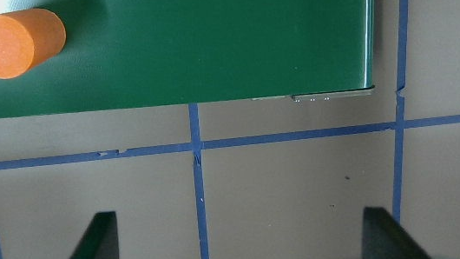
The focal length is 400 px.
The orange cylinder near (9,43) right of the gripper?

Nope

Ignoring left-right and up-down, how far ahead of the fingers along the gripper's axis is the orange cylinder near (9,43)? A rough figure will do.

About 0.12 m

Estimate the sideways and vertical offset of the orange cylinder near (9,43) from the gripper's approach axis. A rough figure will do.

Left by 0.15 m; up by 0.07 m

